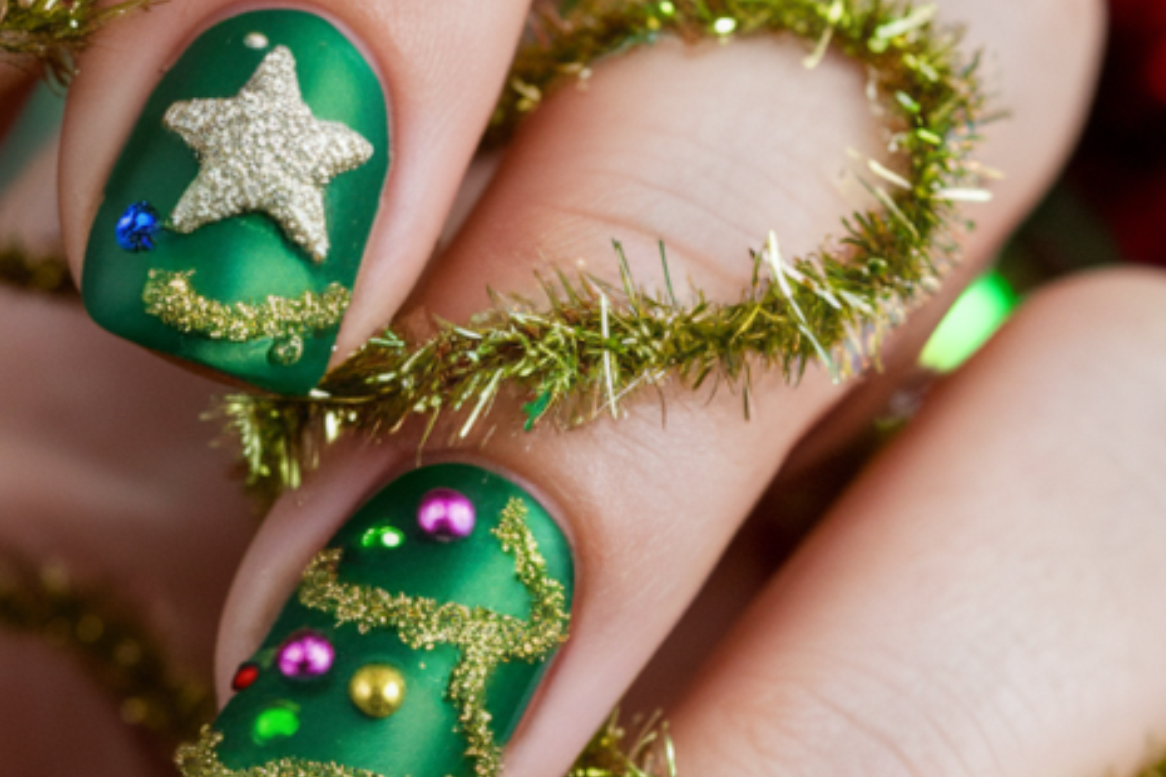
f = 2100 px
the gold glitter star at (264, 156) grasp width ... 10 mm.
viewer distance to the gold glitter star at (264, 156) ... 106 mm.
